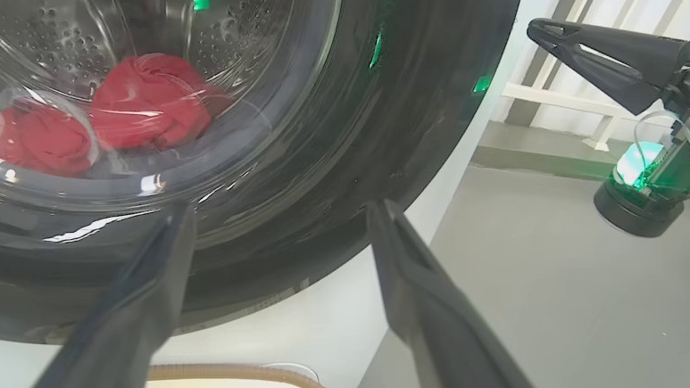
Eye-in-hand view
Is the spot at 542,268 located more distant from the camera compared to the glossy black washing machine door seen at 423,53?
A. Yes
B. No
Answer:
A. Yes
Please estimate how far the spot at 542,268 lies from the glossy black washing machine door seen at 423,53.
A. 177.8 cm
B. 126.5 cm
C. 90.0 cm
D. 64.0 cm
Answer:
C. 90.0 cm
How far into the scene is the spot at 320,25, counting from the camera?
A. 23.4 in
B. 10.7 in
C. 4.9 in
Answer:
B. 10.7 in
